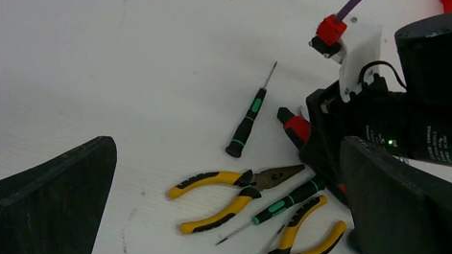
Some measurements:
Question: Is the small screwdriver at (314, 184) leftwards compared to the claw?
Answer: no

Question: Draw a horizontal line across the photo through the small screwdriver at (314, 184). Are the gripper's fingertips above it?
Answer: yes

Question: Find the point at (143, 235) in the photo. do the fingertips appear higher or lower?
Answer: higher

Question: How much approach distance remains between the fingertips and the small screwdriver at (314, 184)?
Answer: around 4.8 in

